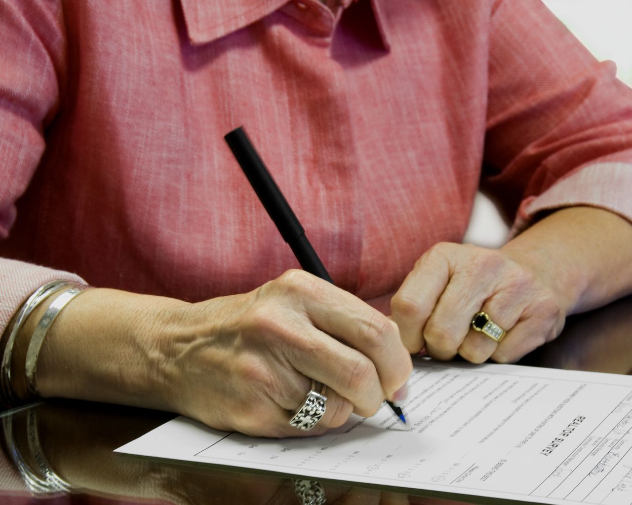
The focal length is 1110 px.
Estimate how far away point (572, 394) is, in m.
0.47
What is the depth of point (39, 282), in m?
0.48
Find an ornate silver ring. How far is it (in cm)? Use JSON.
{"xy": [310, 408], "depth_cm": 42.4}
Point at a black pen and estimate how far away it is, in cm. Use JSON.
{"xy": [279, 209], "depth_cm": 47.7}
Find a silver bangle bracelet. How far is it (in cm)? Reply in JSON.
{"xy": [42, 333], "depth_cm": 47.4}
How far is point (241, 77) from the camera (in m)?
0.62
